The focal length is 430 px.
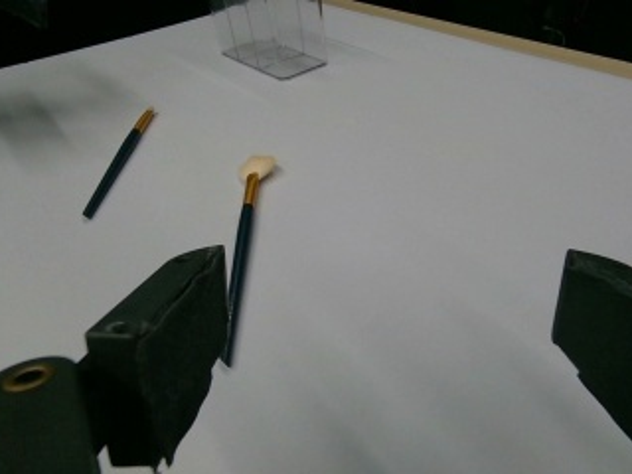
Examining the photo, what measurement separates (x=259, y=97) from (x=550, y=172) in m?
0.257

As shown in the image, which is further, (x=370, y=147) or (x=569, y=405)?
(x=370, y=147)

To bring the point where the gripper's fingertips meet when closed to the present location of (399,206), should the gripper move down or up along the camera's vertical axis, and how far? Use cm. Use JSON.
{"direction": "up", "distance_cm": 2.7}

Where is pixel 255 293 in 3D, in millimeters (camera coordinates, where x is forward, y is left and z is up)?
(222, 30, -29)

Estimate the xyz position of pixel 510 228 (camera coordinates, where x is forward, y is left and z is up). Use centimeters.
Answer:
(23.2, -10.9, 0.5)

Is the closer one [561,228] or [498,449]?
[498,449]

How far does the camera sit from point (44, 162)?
353 mm

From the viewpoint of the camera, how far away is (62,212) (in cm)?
29.9

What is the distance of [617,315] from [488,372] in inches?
4.27

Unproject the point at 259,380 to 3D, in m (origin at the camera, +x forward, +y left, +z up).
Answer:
(0.185, 0.024, -0.061)

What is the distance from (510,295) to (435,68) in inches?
11.17

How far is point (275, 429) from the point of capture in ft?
0.553

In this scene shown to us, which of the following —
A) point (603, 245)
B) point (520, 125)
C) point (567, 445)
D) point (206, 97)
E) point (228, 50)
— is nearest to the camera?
point (567, 445)

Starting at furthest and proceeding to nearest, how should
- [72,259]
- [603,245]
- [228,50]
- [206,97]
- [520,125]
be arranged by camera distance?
[228,50] → [206,97] → [520,125] → [72,259] → [603,245]

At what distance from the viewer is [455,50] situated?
1.436ft

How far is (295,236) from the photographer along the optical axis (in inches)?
9.86

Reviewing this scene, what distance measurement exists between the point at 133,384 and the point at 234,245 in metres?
0.188

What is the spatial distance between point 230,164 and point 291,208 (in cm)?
7.4

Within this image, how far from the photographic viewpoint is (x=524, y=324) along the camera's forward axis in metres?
0.186

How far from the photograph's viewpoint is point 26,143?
382 mm

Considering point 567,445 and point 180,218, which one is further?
point 180,218

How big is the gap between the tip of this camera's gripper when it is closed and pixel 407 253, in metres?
0.121

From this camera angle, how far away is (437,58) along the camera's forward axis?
1.401 feet

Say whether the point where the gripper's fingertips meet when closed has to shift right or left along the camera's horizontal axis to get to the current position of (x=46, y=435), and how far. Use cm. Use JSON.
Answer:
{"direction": "left", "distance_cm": 4.9}

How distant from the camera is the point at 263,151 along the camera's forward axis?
0.327 meters

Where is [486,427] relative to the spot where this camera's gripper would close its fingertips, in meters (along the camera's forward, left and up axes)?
(0.045, -0.047, -0.063)

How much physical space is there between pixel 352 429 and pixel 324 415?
13 mm
